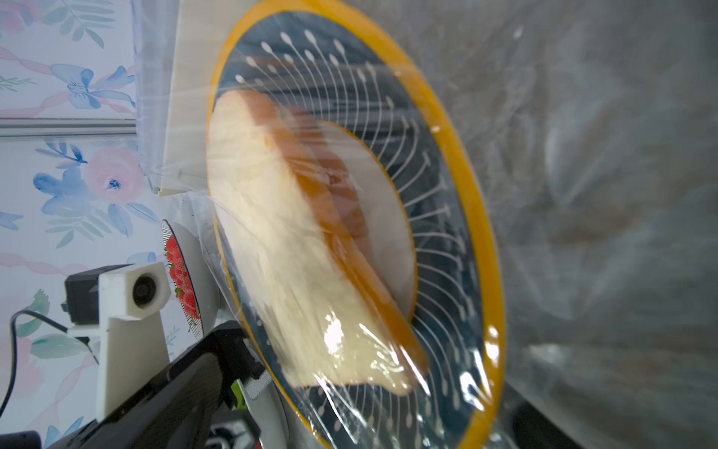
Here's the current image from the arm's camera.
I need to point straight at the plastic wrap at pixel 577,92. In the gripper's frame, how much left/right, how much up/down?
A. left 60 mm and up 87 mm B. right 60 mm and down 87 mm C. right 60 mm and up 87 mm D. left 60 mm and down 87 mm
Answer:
C.
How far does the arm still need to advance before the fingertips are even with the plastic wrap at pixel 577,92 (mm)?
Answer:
11 mm
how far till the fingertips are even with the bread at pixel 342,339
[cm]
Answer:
1.8 cm
